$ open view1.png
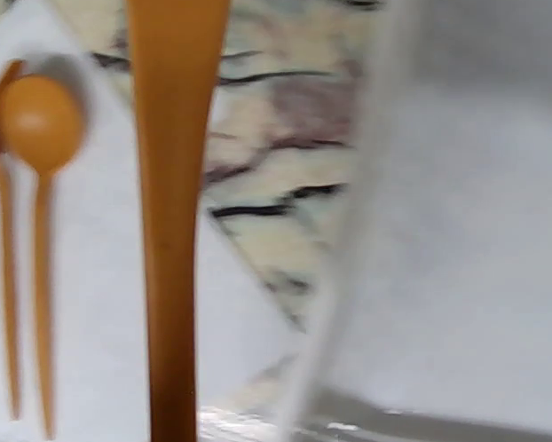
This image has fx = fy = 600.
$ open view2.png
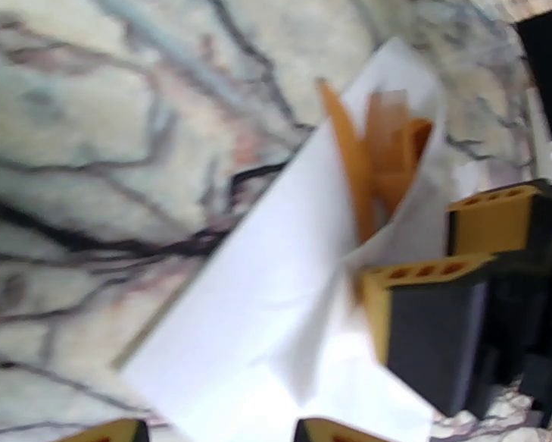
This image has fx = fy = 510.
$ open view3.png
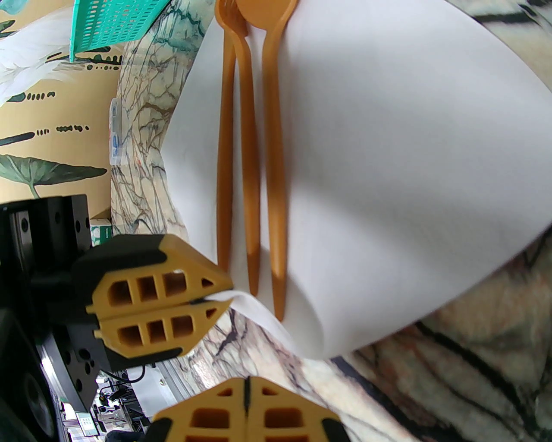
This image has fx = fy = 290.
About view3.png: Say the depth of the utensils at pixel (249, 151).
13.0 cm.
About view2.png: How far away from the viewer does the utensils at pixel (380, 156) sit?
21.3 cm.
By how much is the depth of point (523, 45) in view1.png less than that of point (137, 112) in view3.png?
13.2 cm.
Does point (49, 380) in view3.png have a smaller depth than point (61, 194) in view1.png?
Yep.
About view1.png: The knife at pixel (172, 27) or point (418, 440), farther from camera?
Point (418, 440).
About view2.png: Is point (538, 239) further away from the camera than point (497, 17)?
Nope.
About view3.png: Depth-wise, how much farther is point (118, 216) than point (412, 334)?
43.2 cm.
